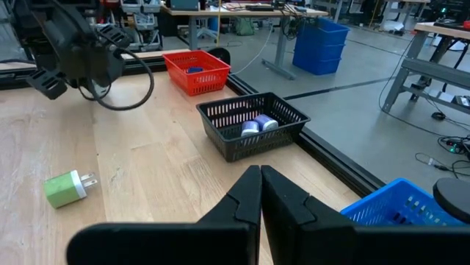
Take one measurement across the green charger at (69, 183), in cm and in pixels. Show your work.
True size ≈ 3.4 cm
Edge pixels: (65, 173), (76, 200)
Apparent size = sqrt((76 - 65)^2 + (200 - 173)^2) = 29 px
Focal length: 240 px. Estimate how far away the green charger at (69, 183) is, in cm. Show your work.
Depth = focal length * true size / apparent size = 240 * 3.4 / 29 = 28.1 cm
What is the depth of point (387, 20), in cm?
498.6
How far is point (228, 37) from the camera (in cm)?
399.7
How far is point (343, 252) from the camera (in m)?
0.038
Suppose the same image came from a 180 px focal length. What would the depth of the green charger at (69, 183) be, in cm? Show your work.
Depth = focal length * true size / apparent size = 180 * 3.4 / 29 = 21.1 cm
